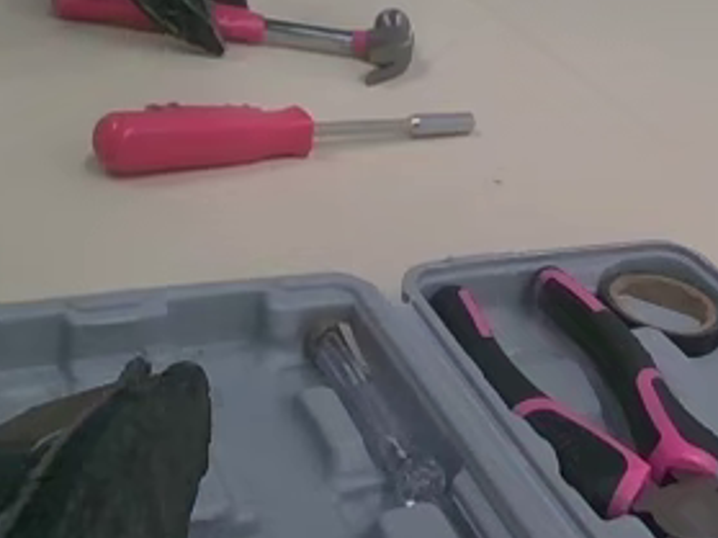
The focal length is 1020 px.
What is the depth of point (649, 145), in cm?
49.5
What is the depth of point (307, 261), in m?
0.337
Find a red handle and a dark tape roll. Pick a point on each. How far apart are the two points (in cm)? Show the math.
Red handle: pixel (160, 140), depth ~ 37.4 cm
Dark tape roll: pixel (675, 307), depth ~ 34.0 cm
Gap in the image plane ~ 19.4 cm
Depth gap = 37.4 - 34.0 = 3.4 cm
Straight-line distance = sqrt(gap in the image plane**2 + depth gap**2) = sqrt(19.4**2 + 3.4**2) = 19.7 cm
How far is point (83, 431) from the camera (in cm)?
7.5
